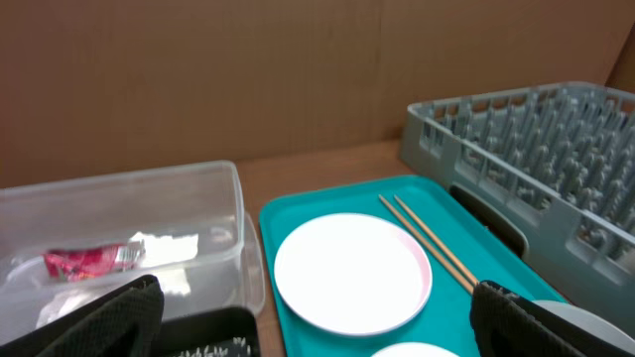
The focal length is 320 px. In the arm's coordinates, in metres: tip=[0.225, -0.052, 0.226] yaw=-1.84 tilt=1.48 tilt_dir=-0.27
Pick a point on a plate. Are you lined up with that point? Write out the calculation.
Plate: pixel (353, 271)
Where the gripper would land if lowered straight down: below the picture
Gap right in the picture: about 0.046 m
Gap up in the picture: about 0.221 m
Picture right, in the arm's axes = (cos(yaw), sin(yaw)) = (cos(-1.84), sin(-1.84)) = (-0.266, -0.964)
Picture up, in the arm's axes = (-sin(yaw), cos(yaw)) = (0.964, -0.266)
Move = gap right * picture right + gap up * picture up = 0.046 * (-0.266, -0.964) + 0.221 * (0.964, -0.266) = (0.201, -0.103) m
New position = tip + move = (0.225, -0.052) + (0.201, -0.103) = (0.426, -0.155) m
Length of the move = sqrt(0.201^2 + (-0.103)^2) = 0.226 m
Lined up (within 0.02 m)? 0.226 >= 0.02, so no
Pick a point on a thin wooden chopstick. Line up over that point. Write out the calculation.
Thin wooden chopstick: pixel (431, 248)
Where the gripper would land if lowered straight down: below the picture
Gap right in the picture: about 0.153 m
Gap up in the picture: about 0.258 m
Picture right, in the arm's axes = (cos(yaw), sin(yaw)) = (cos(-1.84), sin(-1.84)) = (-0.266, -0.964)
Picture up, in the arm's axes = (-sin(yaw), cos(yaw)) = (0.964, -0.266)
Move = gap right * picture right + gap up * picture up = 0.153 * (-0.266, -0.964) + 0.258 * (0.964, -0.266) = (0.208, -0.216) m
New position = tip + move = (0.225, -0.052) + (0.208, -0.216) = (0.433, -0.268) m
Length of the move = sqrt(0.208^2 + (-0.216)^2) = 0.300 m
Lined up already (within 0.02 m)? 0.300 >= 0.02, so no
